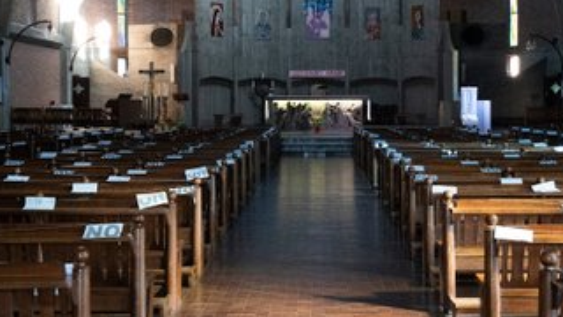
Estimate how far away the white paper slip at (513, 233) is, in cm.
463.3
